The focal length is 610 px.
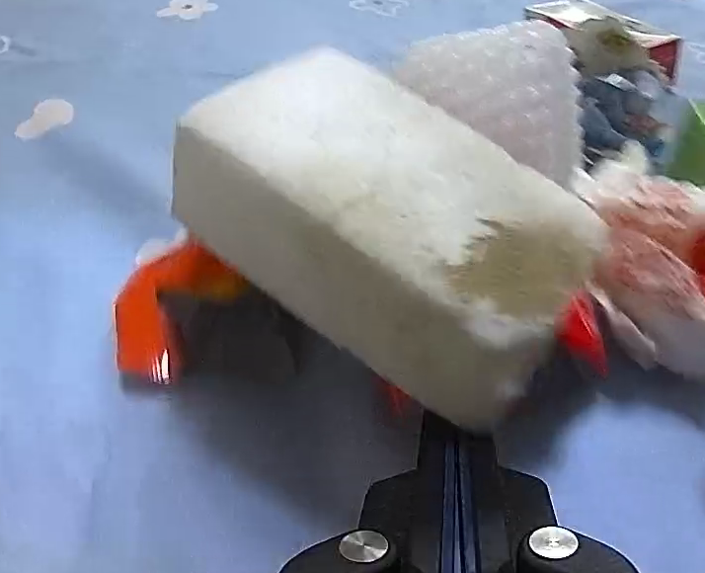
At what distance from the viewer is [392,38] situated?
376 millimetres

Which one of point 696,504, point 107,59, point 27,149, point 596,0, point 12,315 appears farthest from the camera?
point 596,0

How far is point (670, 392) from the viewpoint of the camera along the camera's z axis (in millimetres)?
184

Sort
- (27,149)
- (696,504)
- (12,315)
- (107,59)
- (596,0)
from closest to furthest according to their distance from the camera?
(696,504) < (12,315) < (27,149) < (107,59) < (596,0)

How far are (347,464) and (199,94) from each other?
0.765 ft

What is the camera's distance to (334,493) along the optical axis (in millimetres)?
170

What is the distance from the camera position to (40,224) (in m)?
0.252

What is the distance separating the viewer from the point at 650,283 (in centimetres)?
16.2

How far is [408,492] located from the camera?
4.02 inches

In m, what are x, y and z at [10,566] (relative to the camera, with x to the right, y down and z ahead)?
(-0.108, 0.084, 0.151)

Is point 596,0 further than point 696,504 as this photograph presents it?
Yes

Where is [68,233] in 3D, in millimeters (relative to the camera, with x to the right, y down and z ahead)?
(-126, -22, 247)

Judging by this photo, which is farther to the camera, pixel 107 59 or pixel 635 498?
pixel 107 59

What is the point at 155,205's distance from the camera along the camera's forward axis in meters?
0.257

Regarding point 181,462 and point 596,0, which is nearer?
point 181,462

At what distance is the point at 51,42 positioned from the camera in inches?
14.82

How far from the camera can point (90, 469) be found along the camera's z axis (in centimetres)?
17.4

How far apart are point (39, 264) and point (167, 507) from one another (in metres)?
0.126

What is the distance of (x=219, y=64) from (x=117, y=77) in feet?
0.214

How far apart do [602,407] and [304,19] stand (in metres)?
0.330

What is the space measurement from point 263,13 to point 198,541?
0.359m

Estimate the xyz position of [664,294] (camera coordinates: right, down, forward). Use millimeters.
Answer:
(89, 3, 160)

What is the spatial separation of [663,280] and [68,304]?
209 millimetres
